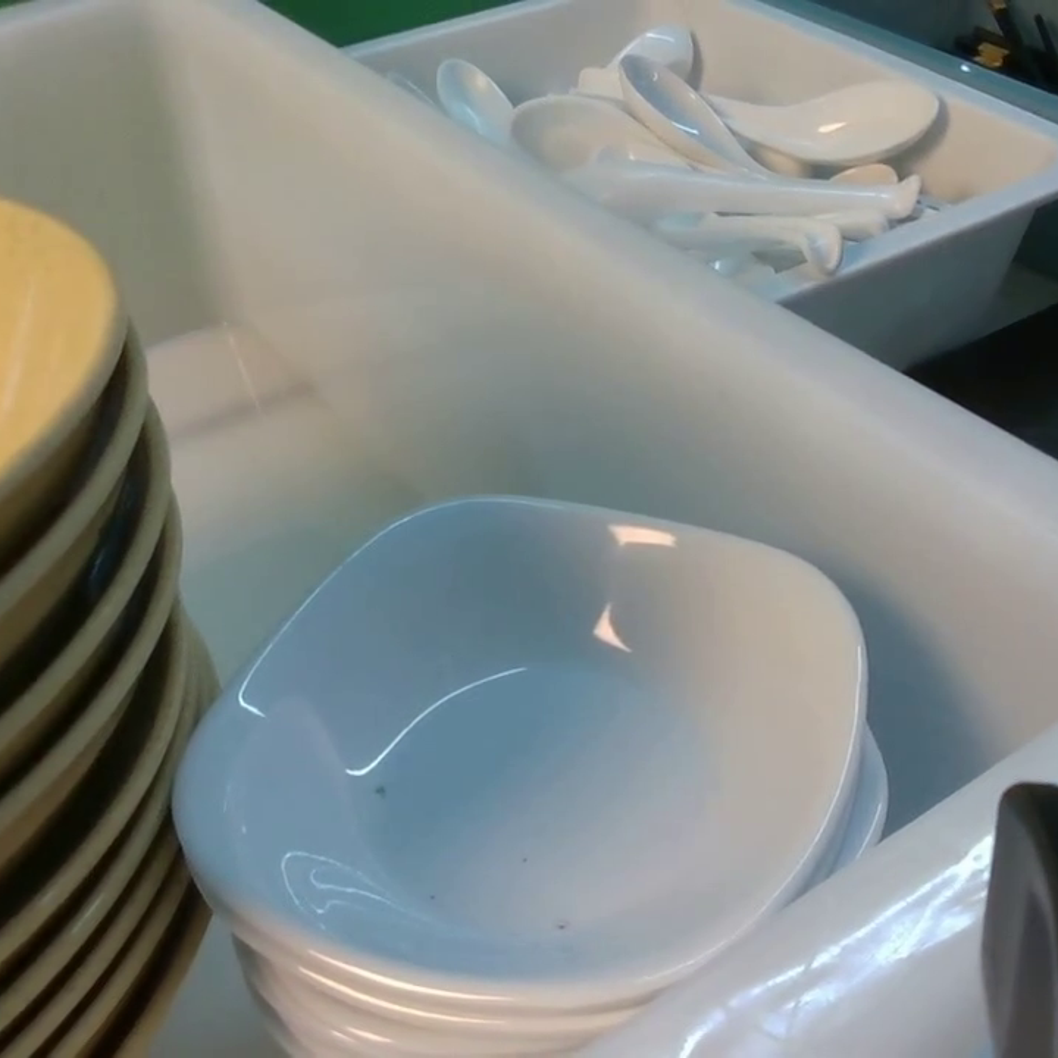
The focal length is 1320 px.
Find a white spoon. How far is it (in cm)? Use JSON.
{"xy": [858, 122], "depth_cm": 54.9}
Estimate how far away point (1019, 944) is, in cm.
10.8
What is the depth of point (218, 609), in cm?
46.5
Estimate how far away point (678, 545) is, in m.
0.297
